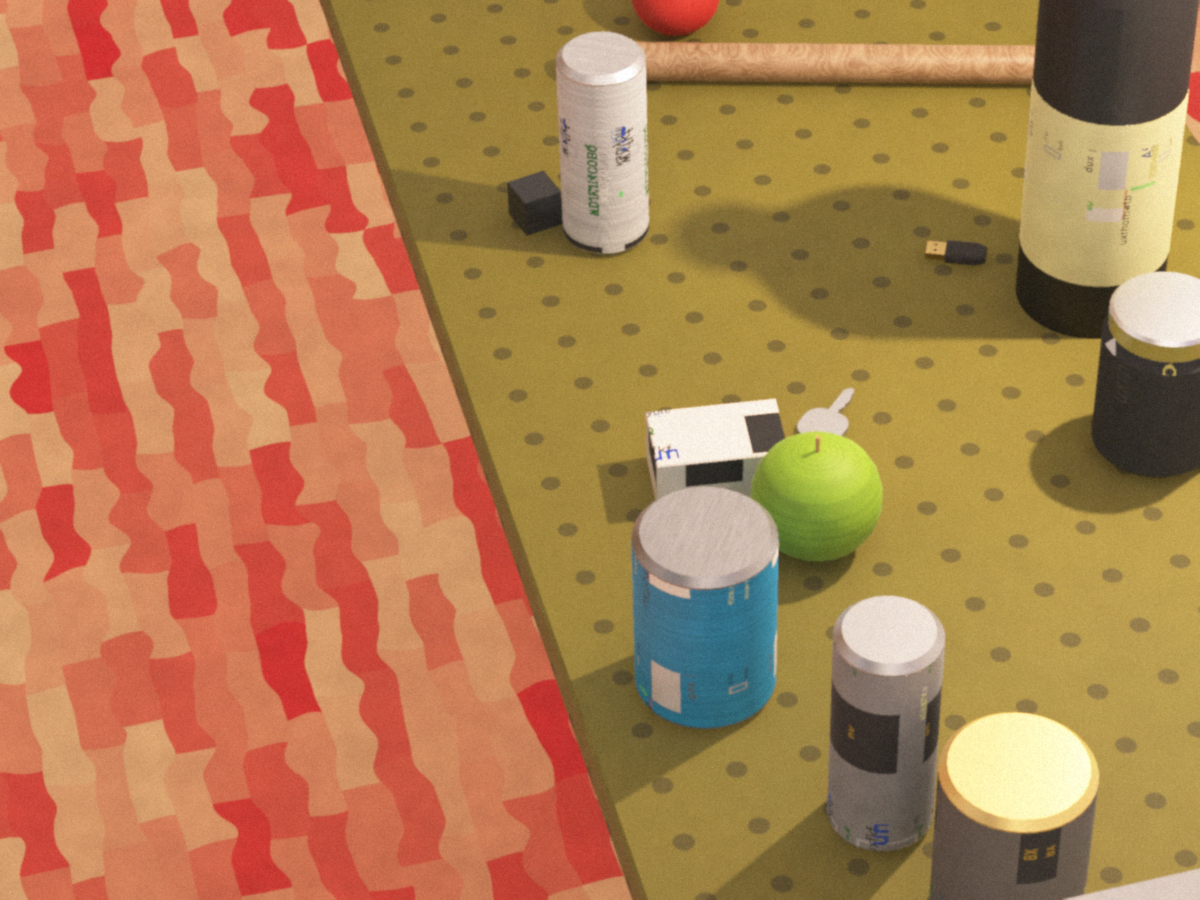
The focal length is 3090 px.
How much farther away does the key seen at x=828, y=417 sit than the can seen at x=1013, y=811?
0.36 m.
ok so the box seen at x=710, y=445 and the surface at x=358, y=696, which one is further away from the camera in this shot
The surface at x=358, y=696.
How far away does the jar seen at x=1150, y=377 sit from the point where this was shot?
1.68 m.
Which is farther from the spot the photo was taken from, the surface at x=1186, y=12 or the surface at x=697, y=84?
The surface at x=697, y=84.
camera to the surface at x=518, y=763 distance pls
2.69 m.
